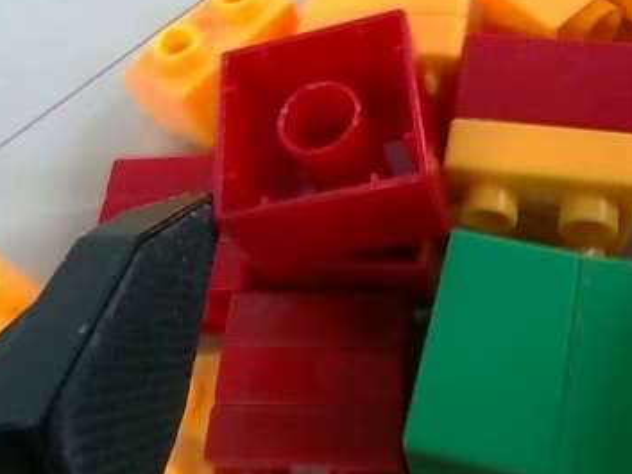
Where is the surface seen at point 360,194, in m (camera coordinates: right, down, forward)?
(0.006, -0.006, 0.096)

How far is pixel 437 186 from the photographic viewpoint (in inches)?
3.89

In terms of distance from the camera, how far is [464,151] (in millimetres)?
110

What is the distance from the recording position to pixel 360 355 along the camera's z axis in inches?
4.26

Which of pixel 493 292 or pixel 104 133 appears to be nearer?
pixel 493 292

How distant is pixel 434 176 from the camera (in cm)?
9.9

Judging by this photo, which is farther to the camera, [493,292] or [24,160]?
[24,160]

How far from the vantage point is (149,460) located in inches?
3.06

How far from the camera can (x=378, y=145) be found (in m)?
0.111

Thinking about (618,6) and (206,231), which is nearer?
(206,231)

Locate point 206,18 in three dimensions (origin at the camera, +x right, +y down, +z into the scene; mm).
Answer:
(-22, -45, 147)

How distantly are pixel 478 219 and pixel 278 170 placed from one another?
0.110 ft

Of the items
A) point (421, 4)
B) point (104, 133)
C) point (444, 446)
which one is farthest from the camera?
point (104, 133)

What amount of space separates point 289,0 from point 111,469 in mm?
105

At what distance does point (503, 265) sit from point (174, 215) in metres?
0.045

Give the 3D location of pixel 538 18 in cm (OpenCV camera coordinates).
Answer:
(4.0, -4.0, 12.2)

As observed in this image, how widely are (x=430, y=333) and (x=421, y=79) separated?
4.4 cm

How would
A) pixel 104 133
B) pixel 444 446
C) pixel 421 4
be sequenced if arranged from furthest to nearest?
pixel 104 133 > pixel 421 4 > pixel 444 446

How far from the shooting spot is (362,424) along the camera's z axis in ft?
0.341

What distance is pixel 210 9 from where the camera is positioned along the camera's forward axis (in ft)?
0.486

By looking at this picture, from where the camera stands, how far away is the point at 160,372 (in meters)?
0.081

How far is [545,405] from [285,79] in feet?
0.212
